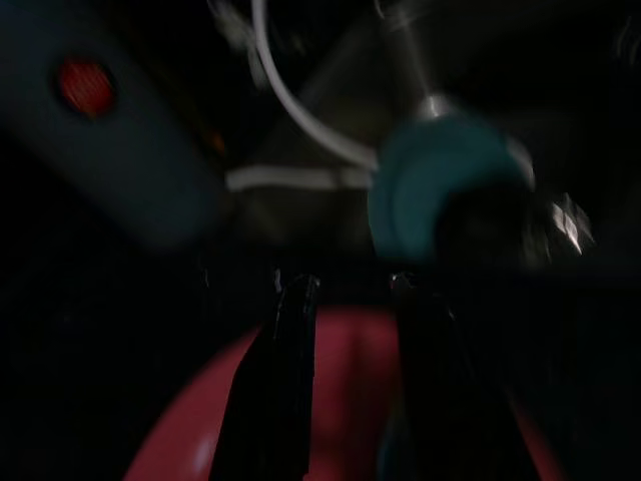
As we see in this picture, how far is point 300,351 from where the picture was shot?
7.7cm

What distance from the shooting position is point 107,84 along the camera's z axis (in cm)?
32.5

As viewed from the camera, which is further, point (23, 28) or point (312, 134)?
point (312, 134)

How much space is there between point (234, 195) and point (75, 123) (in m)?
0.171

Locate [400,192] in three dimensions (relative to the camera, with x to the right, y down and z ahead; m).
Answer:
(0.081, -0.050, 0.443)

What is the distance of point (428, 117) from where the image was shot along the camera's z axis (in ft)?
1.515

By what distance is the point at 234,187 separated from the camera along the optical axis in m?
0.452

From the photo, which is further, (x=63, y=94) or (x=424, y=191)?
(x=424, y=191)

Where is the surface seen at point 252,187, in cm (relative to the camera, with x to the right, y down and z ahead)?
(-8.3, -5.8, 46.1)

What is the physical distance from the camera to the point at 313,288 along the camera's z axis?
0.326ft

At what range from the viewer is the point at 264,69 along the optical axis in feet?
1.351

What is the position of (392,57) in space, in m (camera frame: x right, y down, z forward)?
(0.097, -0.266, 0.591)

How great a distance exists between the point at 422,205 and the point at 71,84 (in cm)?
33.8

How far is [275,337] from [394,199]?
0.375 m

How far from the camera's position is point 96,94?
0.320 metres

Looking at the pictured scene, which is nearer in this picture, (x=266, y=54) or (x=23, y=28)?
(x=23, y=28)

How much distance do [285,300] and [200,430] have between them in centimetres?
16.6

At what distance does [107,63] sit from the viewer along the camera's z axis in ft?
1.065

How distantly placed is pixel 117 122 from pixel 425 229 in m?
0.306

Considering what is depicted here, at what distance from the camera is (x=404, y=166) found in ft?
1.475

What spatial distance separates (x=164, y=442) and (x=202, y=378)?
0.038 metres
